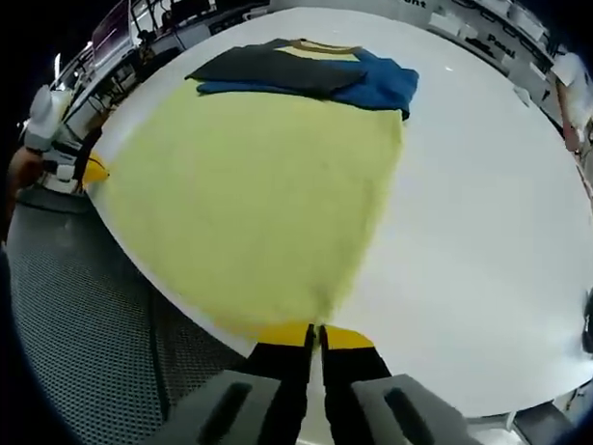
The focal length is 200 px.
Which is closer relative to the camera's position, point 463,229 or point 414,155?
point 463,229

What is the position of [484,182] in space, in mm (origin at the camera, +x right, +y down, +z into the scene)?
(194, -45, 141)

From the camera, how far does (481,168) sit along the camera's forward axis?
0.15m

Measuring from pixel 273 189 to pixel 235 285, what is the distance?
0.07 metres

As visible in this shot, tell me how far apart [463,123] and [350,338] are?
285 mm

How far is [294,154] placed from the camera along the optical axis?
0.538 ft

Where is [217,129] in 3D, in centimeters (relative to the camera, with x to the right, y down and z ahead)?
(-8.5, -9.8, 18.9)

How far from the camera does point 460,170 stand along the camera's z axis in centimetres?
14.8

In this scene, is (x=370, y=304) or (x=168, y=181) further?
(x=168, y=181)

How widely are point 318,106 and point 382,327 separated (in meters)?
0.21

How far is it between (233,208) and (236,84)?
0.635ft

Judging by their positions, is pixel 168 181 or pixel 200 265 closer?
pixel 200 265

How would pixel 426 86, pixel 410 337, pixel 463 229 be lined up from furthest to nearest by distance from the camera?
1. pixel 426 86
2. pixel 463 229
3. pixel 410 337

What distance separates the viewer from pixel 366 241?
0.13 metres

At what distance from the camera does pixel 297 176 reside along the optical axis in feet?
0.51

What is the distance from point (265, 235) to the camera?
0.462 ft

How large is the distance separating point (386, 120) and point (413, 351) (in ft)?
0.67

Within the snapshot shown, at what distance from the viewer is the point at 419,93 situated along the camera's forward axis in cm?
20.0

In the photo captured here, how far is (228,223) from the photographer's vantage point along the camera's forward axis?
0.482ft

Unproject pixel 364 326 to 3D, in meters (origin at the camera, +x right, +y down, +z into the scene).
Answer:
(0.042, 0.066, 0.111)

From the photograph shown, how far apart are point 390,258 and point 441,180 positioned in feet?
0.30

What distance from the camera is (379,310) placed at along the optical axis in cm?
11.4

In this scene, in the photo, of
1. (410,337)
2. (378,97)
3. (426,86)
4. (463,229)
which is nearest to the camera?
(410,337)
